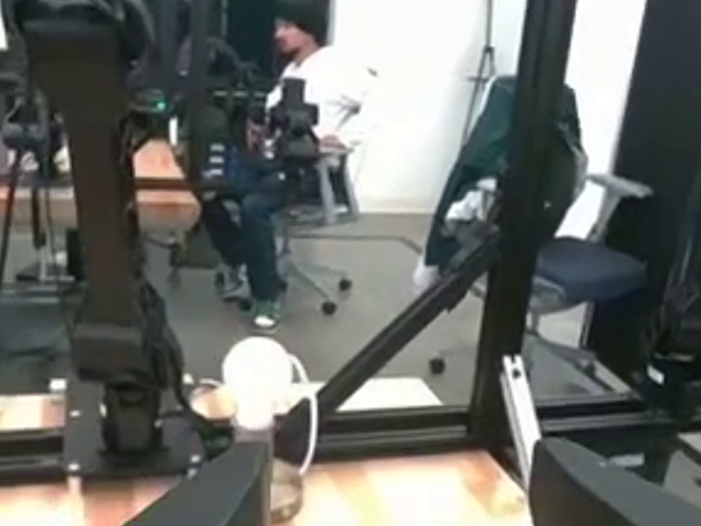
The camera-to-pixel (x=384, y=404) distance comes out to 0.91 m.
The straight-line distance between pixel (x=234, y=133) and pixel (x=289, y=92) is 0.34 m.
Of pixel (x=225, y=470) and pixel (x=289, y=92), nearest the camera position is pixel (x=225, y=470).
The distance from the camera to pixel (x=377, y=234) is 4.49 m.
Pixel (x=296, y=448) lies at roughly 0.74 m from the camera.
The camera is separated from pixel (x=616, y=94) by 3.10 m.
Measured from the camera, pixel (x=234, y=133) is 2.79 m away.
